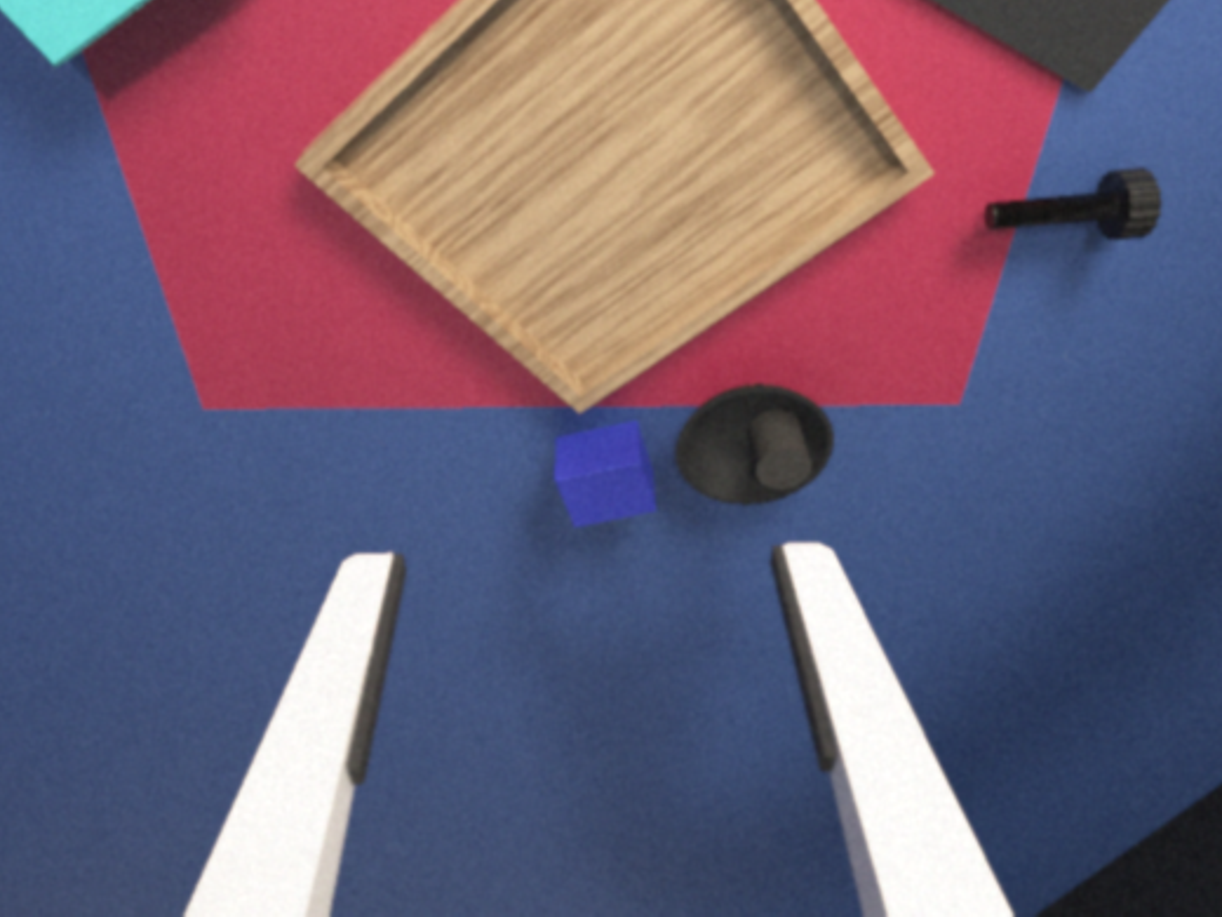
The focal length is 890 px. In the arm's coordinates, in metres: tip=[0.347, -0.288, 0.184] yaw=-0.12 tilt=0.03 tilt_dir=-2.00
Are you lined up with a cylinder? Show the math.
Cylinder: pixel (779, 450)
Going straight down, the gripper lands at: (585, 54)
Error right in the image ≈ 0.087 m
Error up in the image ≈ -0.174 m
Image right, in the arm's axes = (cos(yaw), sin(yaw)) = (cos(-0.12), sin(-0.12)) = (0.993, -0.120)
Image up, in the arm's axes = (-sin(yaw), cos(yaw)) = (0.120, 0.993)
Move = error right × image right + error up × image up = 0.087 × (0.993, -0.120) + (-0.174) × (0.120, 0.993) = (0.066, -0.183) m
Goal = tip + move = (0.347, -0.288) + (0.066, -0.183) = (0.413, -0.471) m
Distance to move = √(0.066² + (-0.183)²) = 0.195 m
Lined up (within 0.02 m)? 0.195 ≥ 0.02, so no
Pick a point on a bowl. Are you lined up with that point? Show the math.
Bowl: pixel (727, 443)
Going straight down, the gripper lands at: (585, 54)
Error right in the image ≈ 0.069 m
Error up in the image ≈ -0.196 m
Image right, in the arm's axes = (cos(yaw), sin(yaw)) = (cos(-0.12), sin(-0.12)) = (0.993, -0.120)
Image up, in the arm's axes = (-sin(yaw), cos(yaw)) = (0.120, 0.993)
Move = error right × image right + error up × image up = 0.069 × (0.993, -0.120) + (-0.196) × (0.120, 0.993) = (0.045, -0.203) m
Goal = tip + move = (0.347, -0.288) + (0.045, -0.203) = (0.392, -0.491) m
Distance to move = √(0.045² + (-0.203)²) = 0.208 m
Lined up (within 0.02 m)? 0.208 ≥ 0.02, so no
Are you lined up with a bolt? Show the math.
Bolt: pixel (1110, 203)
Going straight down, the gripper lands at: (585, 54)
Error right in the image ≈ 0.211 m
Error up in the image ≈ -0.056 m
Image right, in the arm's axes = (cos(yaw), sin(yaw)) = (cos(-0.12), sin(-0.12)) = (0.993, -0.120)
Image up, in the arm's axes = (-sin(yaw), cos(yaw)) = (0.120, 0.993)
Move = error right × image right + error up × image up = 0.211 × (0.993, -0.120) + (-0.056) × (0.120, 0.993) = (0.203, -0.081) m
Goal = tip + move = (0.347, -0.288) + (0.203, -0.081) = (0.550, -0.369) m
Distance to move = √(0.203² + (-0.081)²) = 0.219 m
Lined up (within 0.02 m)? 0.219 ≥ 0.02, so no
